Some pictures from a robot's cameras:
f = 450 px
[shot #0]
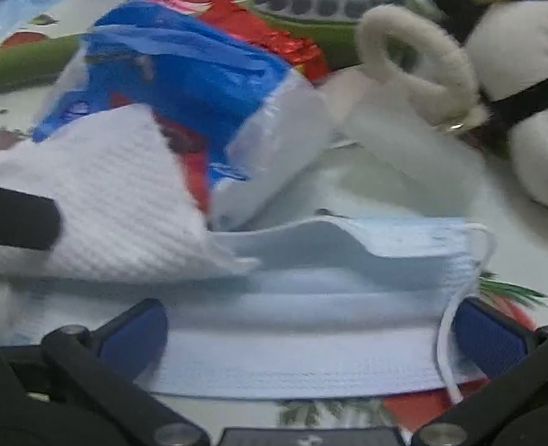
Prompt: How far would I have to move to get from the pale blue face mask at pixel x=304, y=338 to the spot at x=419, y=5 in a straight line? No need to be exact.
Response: About 22cm.

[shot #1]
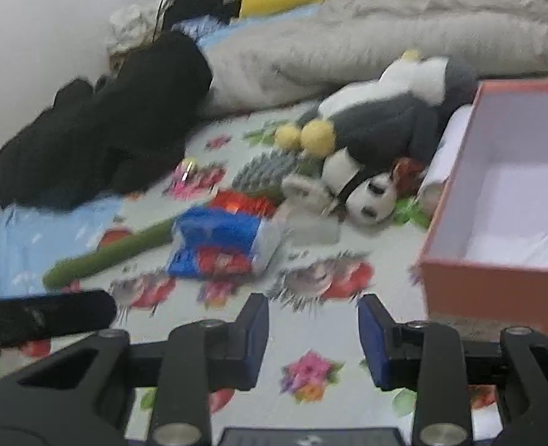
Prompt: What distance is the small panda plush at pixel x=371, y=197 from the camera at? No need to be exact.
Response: About 53cm.

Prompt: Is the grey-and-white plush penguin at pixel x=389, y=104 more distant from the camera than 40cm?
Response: Yes.

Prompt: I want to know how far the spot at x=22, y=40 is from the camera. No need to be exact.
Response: About 147cm.

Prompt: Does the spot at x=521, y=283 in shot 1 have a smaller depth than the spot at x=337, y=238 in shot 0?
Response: No.

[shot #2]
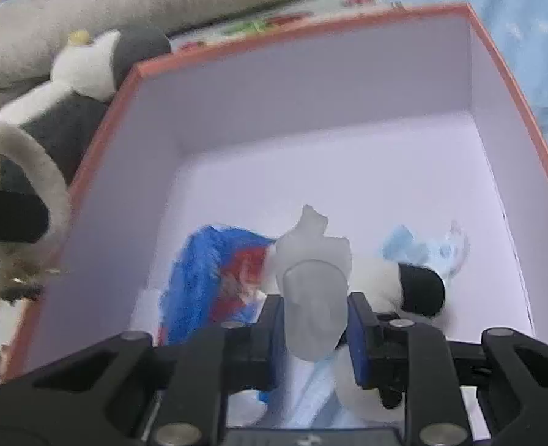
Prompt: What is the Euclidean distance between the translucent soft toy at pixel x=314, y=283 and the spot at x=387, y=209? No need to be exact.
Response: About 23cm.

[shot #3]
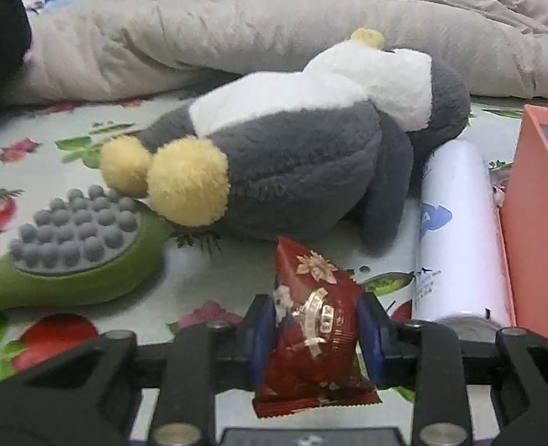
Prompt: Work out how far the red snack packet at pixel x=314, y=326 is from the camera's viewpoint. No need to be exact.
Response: About 13cm.

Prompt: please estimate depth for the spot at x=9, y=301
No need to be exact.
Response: About 28cm.

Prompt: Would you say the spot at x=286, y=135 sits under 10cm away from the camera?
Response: No.

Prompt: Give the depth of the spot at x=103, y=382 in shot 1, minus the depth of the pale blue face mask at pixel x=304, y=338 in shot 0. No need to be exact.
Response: -8cm.

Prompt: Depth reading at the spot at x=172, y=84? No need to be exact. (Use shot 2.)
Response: About 40cm.

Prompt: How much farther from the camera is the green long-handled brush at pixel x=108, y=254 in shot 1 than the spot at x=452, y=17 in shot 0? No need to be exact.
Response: 39cm.

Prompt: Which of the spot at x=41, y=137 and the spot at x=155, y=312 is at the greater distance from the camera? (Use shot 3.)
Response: The spot at x=41, y=137.

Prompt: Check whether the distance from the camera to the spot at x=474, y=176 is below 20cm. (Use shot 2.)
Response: No.

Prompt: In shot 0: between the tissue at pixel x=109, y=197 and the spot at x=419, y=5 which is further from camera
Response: The spot at x=419, y=5.

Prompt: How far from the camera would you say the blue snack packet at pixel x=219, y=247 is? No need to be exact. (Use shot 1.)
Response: About 57cm.

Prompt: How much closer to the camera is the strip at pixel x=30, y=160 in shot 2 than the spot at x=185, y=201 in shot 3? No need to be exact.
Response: 6cm.

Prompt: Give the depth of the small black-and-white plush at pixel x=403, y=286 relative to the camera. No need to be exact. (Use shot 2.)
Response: About 26cm.

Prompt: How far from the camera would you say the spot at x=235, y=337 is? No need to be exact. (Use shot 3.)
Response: About 10cm.

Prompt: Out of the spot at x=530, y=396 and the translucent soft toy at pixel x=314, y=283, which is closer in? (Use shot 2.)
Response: The spot at x=530, y=396.

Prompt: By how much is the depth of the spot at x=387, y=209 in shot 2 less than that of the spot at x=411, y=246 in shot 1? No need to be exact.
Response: 14cm.

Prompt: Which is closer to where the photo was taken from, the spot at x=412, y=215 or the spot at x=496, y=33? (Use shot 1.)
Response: The spot at x=412, y=215.

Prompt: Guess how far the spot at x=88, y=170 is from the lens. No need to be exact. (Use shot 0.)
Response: About 17cm.

